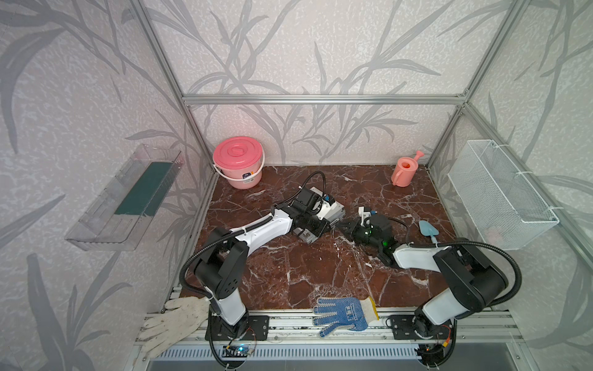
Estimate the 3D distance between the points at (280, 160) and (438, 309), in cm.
95.0
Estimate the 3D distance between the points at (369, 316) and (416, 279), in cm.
23.5
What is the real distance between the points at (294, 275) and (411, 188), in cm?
71.2
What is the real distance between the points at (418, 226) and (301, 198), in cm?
59.1
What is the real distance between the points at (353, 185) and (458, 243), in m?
0.668
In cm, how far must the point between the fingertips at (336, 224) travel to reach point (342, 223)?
3.0
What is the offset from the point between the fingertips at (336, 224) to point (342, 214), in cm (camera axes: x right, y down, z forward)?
3.2, -3.4, 5.0
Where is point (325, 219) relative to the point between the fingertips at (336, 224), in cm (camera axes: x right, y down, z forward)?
-4.7, -3.5, -8.3
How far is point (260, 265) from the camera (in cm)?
89.1
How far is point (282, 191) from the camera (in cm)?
113.1
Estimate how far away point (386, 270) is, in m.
0.876
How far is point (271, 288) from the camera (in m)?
0.836
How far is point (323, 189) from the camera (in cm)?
81.4
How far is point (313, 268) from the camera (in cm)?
88.3
